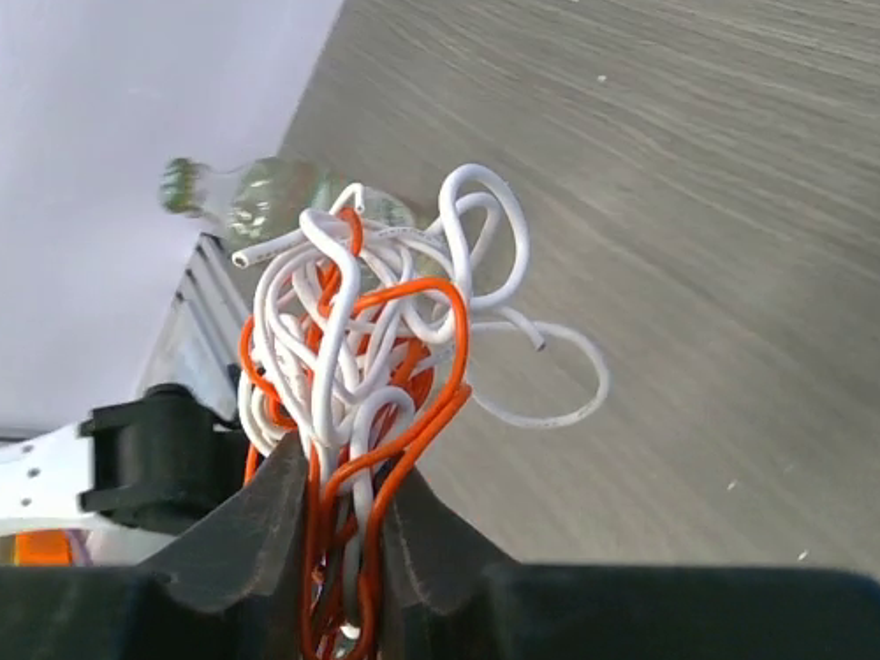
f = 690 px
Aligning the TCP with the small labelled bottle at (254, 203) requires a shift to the left.
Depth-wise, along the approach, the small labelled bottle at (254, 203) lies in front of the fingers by 214 millimeters.
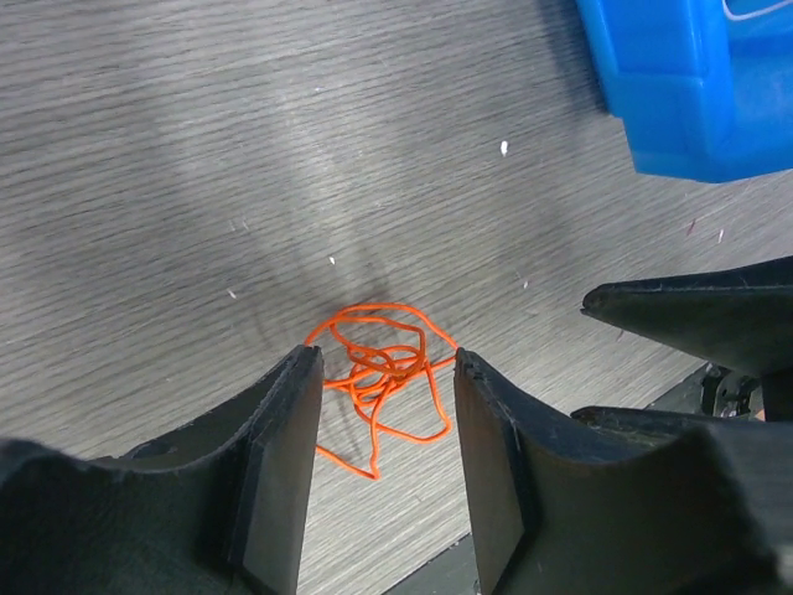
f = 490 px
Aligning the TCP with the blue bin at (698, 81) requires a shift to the right.
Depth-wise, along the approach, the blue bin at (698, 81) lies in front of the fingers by 65 millimeters.
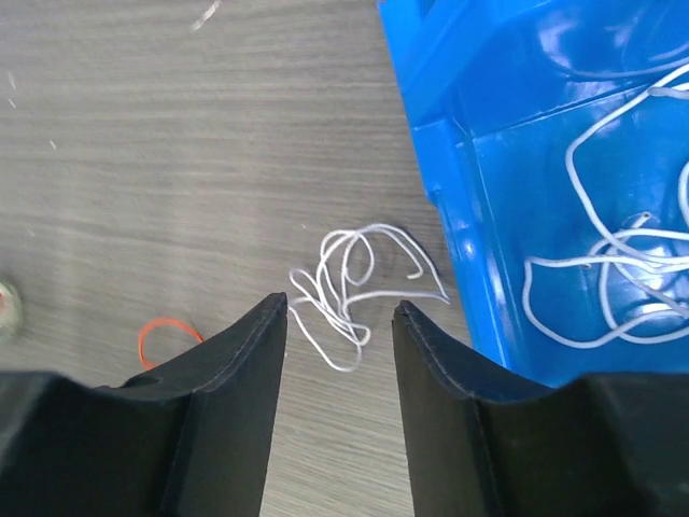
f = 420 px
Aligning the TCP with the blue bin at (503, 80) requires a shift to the right.
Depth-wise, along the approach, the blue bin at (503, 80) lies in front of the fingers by 54 millimeters.
